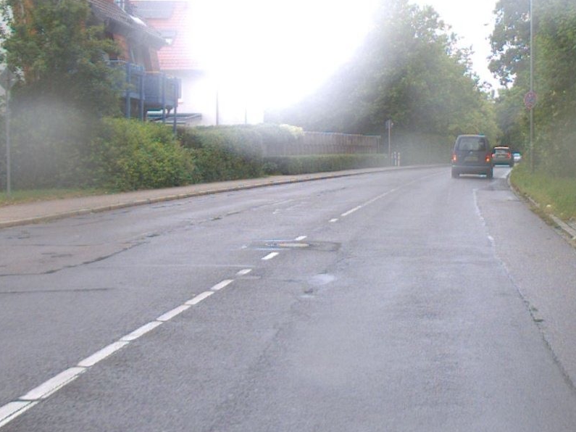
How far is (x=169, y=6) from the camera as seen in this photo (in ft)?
240

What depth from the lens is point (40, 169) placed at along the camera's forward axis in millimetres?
34661

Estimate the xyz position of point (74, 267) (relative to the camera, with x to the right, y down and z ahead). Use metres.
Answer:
(-2.62, 0.59, 15.18)

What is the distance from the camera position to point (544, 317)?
10373 mm

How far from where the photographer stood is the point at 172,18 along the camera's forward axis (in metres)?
72.4

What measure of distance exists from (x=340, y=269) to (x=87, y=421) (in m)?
7.83

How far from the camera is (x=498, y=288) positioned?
41.0 ft

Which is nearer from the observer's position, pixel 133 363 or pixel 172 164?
pixel 133 363

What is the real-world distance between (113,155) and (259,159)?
15.8 m

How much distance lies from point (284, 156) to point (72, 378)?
48024 mm

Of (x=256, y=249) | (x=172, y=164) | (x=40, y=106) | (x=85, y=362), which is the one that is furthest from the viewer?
(x=172, y=164)

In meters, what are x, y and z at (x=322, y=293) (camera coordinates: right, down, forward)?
(0.35, 0.75, 11.94)

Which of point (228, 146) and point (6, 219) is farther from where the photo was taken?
point (228, 146)

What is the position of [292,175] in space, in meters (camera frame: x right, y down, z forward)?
(0.21, -1.81, 55.62)

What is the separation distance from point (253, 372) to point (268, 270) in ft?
19.4

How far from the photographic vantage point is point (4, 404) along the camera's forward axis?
6991 millimetres

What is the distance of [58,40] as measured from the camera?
1327 inches

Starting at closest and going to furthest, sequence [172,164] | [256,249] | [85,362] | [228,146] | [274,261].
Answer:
[85,362] < [274,261] < [256,249] < [172,164] < [228,146]

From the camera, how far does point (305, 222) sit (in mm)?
21842

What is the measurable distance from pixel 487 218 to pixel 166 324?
47.4 ft

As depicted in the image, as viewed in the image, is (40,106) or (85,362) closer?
(85,362)

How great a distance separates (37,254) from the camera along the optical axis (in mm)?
16991

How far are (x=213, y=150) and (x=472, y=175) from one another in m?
11.9
